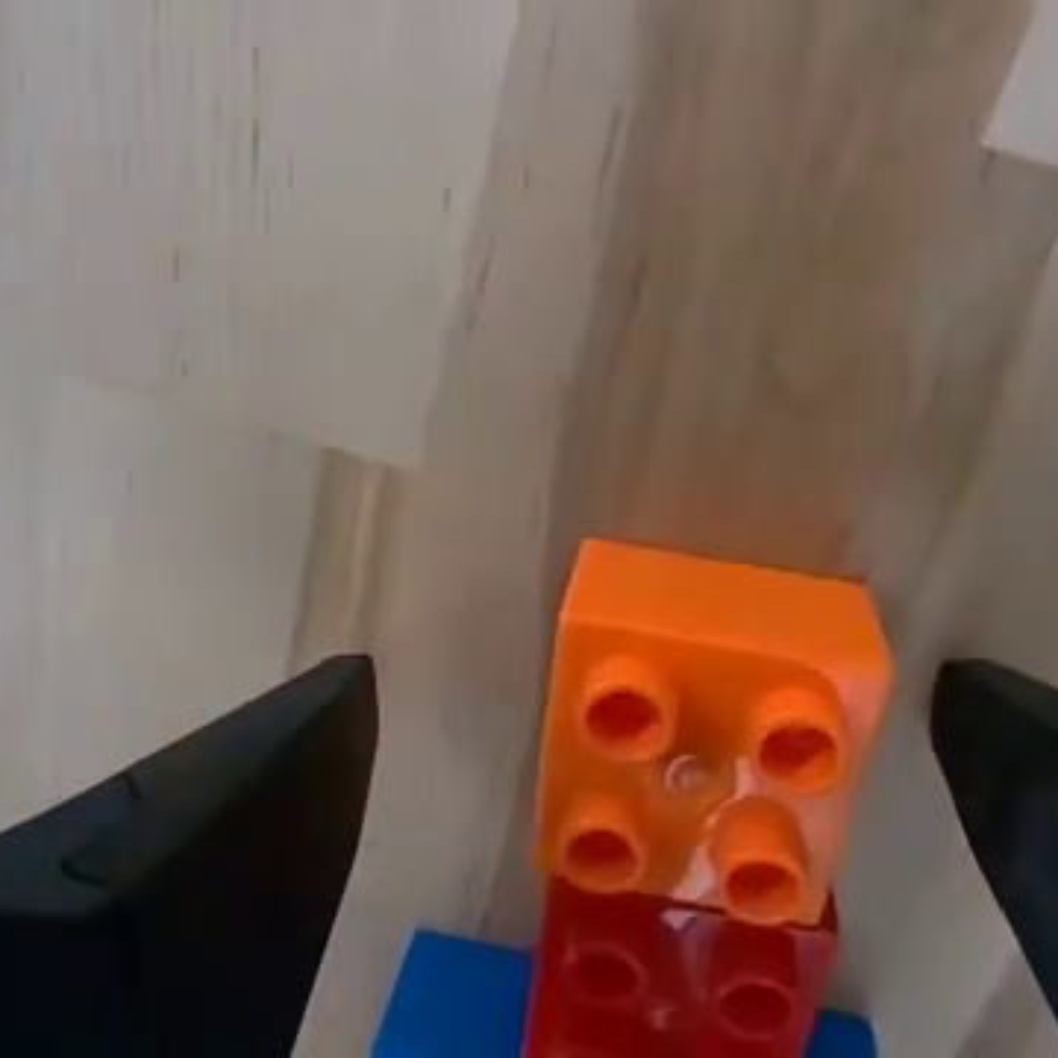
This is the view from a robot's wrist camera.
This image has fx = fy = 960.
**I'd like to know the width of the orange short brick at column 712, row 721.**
around 2.9 centimeters

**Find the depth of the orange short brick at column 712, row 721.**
around 9.0 centimeters

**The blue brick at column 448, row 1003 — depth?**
around 12.3 centimeters

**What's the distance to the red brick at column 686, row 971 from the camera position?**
around 10.2 centimeters

